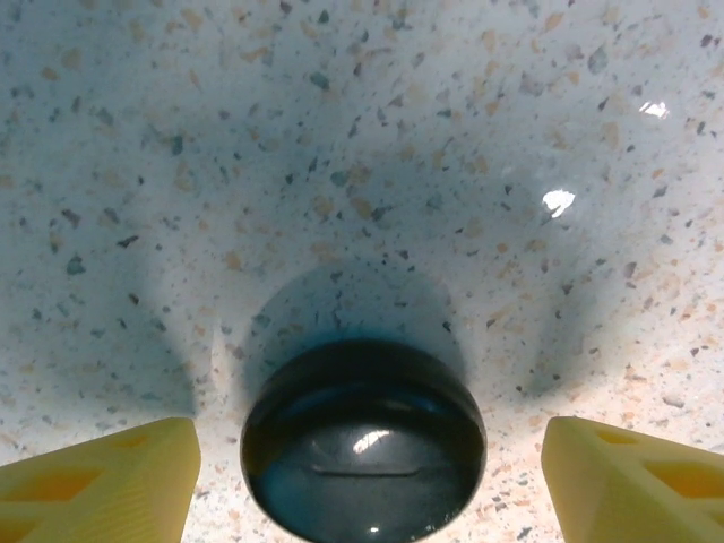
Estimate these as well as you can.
<question>what is distance of the black round charging case near 363,440 to the camera
If it isn't there, say "missing".</question>
<answer>about 8.2 centimetres</answer>
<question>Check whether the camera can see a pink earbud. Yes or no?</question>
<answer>no</answer>
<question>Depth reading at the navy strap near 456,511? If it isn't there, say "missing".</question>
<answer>missing</answer>
